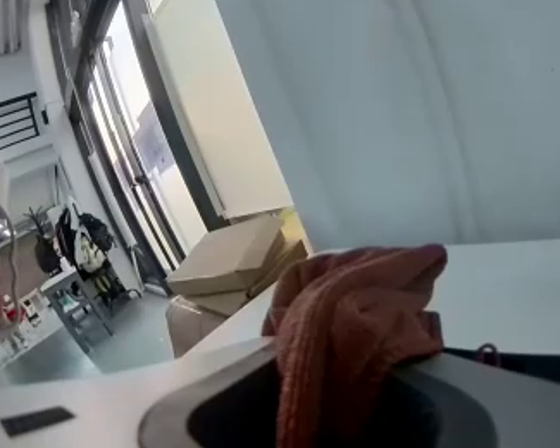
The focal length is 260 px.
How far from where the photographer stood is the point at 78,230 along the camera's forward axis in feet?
8.180

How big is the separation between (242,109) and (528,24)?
3.131ft

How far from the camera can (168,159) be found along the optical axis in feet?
4.894

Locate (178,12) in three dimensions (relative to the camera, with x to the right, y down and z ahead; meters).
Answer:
(-0.518, -0.998, 1.010)

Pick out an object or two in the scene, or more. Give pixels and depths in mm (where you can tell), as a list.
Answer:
- phone (536, 371)
- cloth (354, 324): 78 mm

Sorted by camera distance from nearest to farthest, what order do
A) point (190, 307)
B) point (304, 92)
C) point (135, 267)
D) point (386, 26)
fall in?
1. point (386, 26)
2. point (304, 92)
3. point (190, 307)
4. point (135, 267)

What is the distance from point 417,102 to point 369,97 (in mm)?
84

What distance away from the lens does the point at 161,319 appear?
90.19 inches

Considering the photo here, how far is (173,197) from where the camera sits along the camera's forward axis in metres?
1.667

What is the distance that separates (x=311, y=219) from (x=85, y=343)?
3148 millimetres

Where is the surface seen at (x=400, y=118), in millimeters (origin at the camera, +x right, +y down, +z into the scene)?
(197, -176, 380)

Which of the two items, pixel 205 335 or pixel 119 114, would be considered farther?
pixel 119 114

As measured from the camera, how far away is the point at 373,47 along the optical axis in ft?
1.172

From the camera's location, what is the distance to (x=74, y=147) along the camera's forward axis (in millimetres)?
2664

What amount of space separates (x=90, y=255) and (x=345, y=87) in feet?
10.261

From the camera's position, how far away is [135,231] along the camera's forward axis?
2407 millimetres

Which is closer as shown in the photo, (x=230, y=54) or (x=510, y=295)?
(x=510, y=295)

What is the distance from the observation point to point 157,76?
4.037 ft
